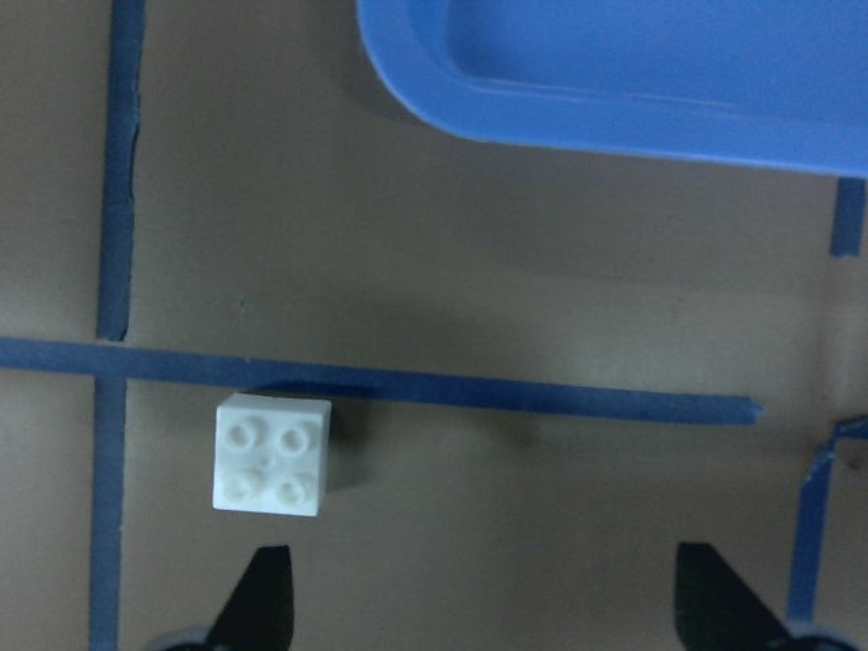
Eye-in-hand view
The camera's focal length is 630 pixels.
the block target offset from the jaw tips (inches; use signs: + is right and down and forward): [-2.4, -0.9, 0.8]
